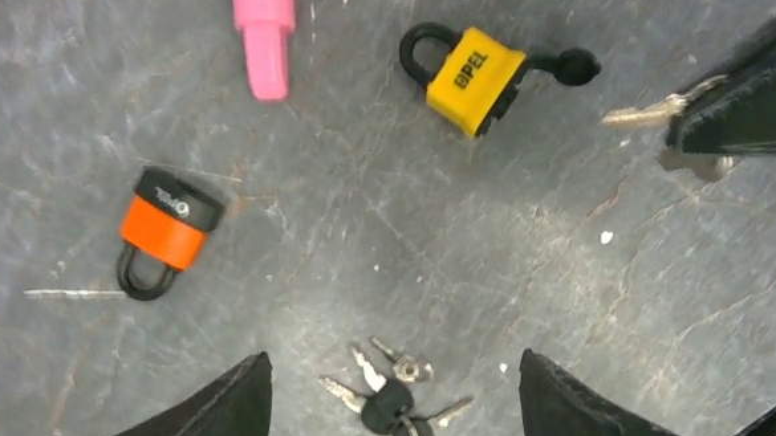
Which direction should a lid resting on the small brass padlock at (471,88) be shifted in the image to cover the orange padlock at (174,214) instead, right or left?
left
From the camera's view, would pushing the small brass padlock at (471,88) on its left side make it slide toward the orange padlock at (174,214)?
no
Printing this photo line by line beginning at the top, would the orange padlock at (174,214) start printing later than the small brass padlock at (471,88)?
yes
